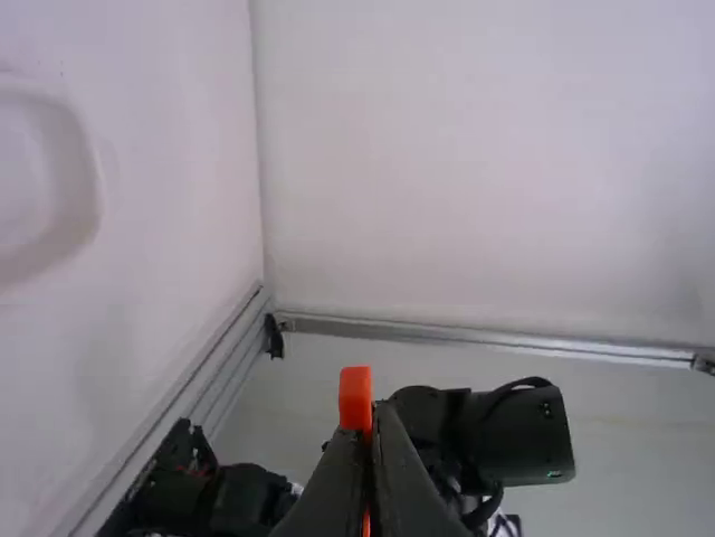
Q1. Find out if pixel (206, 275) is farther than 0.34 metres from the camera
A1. Yes

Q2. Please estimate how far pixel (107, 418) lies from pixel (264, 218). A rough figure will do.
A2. 0.54 metres

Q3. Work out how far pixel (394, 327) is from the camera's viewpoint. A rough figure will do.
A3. 0.97 metres

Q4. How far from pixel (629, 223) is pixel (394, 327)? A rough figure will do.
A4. 0.52 metres

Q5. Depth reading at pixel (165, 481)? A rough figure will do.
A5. 0.49 metres

